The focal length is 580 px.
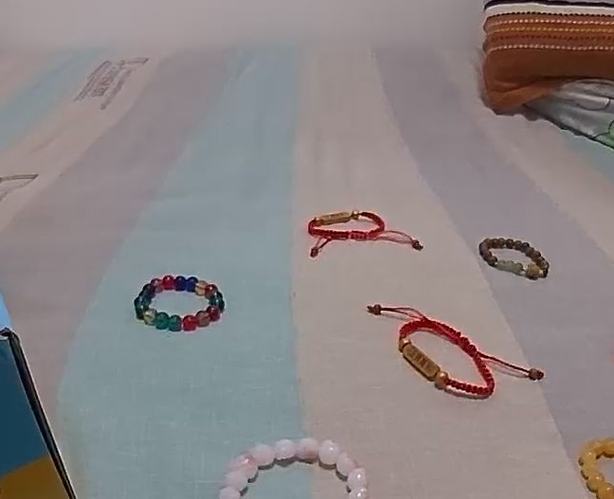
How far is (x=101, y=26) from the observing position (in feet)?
4.200

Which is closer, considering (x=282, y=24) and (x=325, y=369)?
(x=325, y=369)

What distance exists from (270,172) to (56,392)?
40.3cm

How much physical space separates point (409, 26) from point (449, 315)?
1089mm

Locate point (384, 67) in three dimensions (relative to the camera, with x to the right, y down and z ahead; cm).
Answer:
(15.3, -37.5, 114.4)

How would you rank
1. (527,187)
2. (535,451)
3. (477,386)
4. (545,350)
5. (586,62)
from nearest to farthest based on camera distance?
1. (535,451)
2. (477,386)
3. (545,350)
4. (527,187)
5. (586,62)

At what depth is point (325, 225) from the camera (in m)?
0.531

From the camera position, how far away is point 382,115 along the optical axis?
921 millimetres

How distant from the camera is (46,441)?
8.54 inches

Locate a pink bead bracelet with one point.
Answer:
[296,493]

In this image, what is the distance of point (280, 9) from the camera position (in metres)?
1.289

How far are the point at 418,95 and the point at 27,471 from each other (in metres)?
0.951

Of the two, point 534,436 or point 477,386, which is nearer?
point 534,436

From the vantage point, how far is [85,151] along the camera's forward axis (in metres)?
0.763

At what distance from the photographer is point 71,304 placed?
40.6cm

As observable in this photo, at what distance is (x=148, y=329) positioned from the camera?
37.7cm

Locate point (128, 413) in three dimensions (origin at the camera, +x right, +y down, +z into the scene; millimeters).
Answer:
(-102, 90, 311)

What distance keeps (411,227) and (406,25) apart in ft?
3.095
